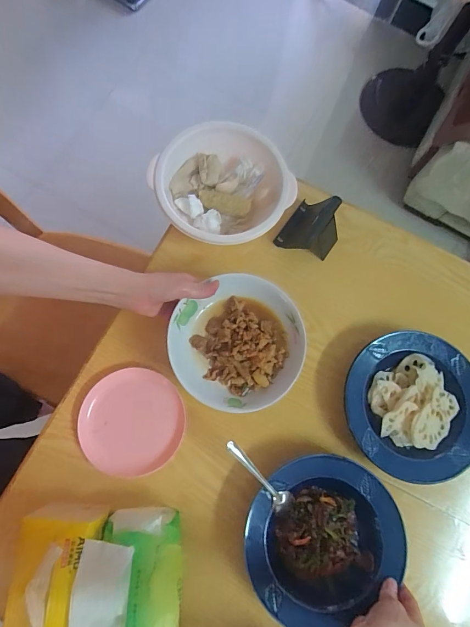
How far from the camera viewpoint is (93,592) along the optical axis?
39.3 centimetres

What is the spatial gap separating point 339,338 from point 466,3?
130.1cm

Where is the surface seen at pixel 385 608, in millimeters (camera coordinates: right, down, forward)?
(172, 337, 393)

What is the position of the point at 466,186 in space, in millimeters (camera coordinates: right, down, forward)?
(757, -414, 1123)

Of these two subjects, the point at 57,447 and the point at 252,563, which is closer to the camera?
the point at 252,563

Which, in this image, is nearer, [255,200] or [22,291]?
[22,291]

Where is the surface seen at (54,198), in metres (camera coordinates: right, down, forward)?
(-0.715, -0.456, 1.362)

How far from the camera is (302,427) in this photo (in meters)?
0.51

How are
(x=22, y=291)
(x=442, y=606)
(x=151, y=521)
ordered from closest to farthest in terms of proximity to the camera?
(x=22, y=291) → (x=151, y=521) → (x=442, y=606)

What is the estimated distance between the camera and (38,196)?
1.42m

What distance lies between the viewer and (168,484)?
0.50 metres

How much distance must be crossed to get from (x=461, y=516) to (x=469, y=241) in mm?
1207

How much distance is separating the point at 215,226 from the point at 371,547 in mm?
516

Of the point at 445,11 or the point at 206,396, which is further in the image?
the point at 445,11

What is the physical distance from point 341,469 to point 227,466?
0.529 ft

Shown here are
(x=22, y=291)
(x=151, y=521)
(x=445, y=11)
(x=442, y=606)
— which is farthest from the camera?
(x=445, y=11)

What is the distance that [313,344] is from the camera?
0.55m

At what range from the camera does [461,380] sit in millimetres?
517

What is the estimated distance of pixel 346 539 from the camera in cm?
45.6

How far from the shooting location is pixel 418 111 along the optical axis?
1.67 m

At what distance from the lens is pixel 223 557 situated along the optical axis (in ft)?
1.58

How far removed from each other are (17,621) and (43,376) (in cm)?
62.8

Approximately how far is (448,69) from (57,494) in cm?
196.1
